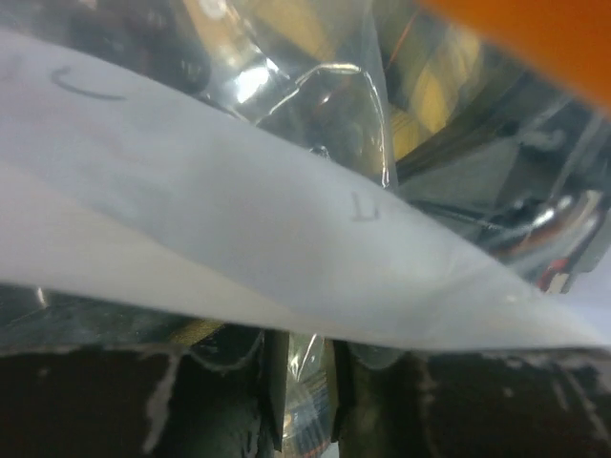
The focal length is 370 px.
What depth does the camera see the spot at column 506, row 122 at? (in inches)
Close to 5.5 in.
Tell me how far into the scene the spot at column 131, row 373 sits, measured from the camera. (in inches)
About 1.3 in.
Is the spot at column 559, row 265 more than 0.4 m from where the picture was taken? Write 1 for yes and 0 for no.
0
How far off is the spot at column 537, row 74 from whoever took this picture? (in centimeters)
It's 13.5 cm away.
